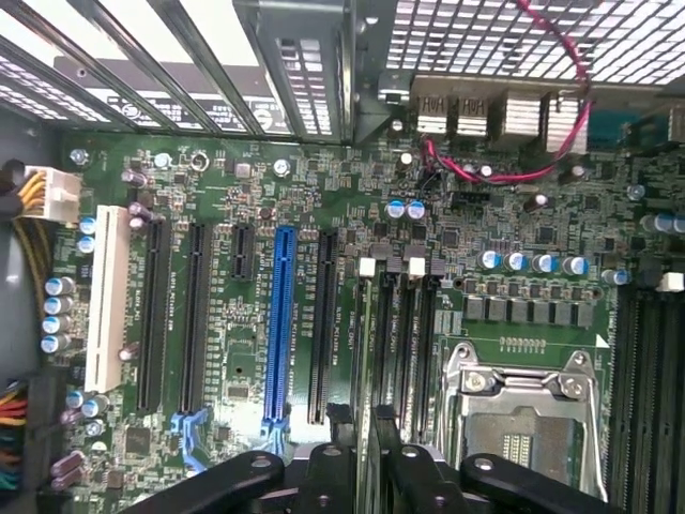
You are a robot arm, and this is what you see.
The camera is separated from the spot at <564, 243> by 202 millimeters.
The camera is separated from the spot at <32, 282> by 200 millimeters.
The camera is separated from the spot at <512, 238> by 202 millimeters.
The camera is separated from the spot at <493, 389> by 198 millimeters.
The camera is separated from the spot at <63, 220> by 195 millimeters.
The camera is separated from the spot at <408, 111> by 194 millimeters.
